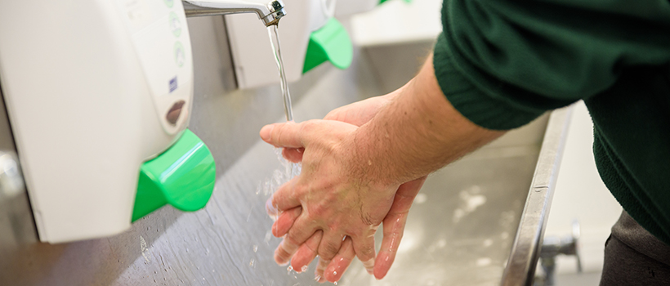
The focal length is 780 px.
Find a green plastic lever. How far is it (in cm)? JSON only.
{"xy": [176, 178], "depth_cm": 78.1}
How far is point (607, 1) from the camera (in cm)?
59.2
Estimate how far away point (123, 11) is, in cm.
71.1
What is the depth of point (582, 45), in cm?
60.3
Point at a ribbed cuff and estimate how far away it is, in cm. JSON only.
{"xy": [475, 96], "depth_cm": 66.0}
